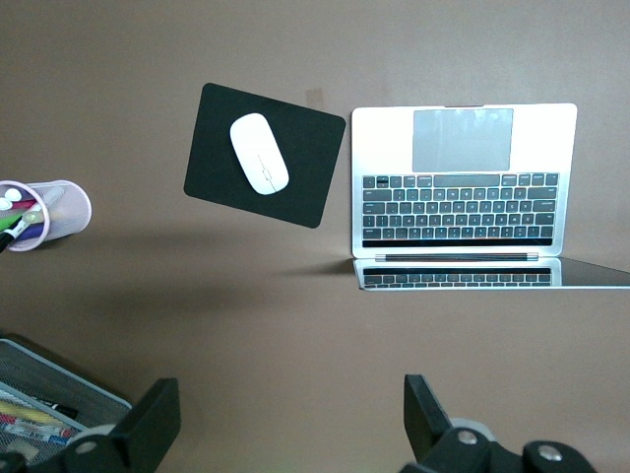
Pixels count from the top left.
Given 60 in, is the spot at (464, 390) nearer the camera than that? yep
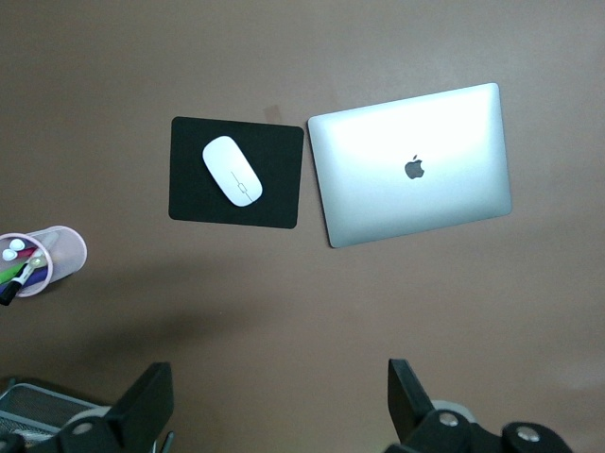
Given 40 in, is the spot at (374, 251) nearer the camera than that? yep
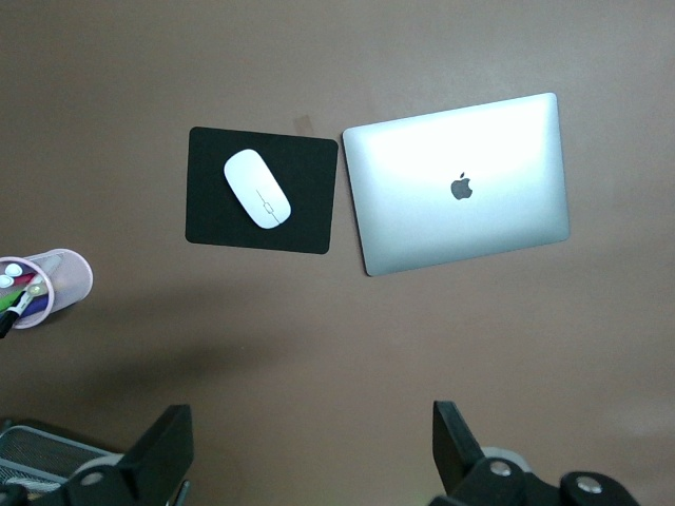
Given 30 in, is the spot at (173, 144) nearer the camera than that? yep
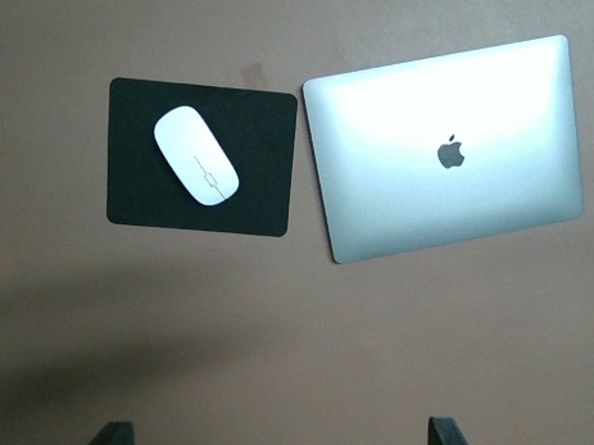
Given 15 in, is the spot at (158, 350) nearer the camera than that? nope
